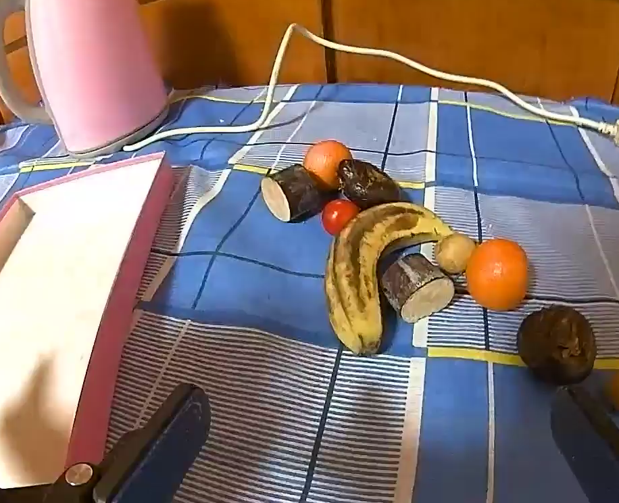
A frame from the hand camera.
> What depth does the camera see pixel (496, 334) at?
roughly 0.211 metres
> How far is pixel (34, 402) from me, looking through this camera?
roughly 0.202 metres
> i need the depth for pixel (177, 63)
roughly 0.553 metres
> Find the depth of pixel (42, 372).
roughly 0.219 metres
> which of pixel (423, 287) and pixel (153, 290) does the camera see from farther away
pixel (153, 290)
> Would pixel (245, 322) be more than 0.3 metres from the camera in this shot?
no
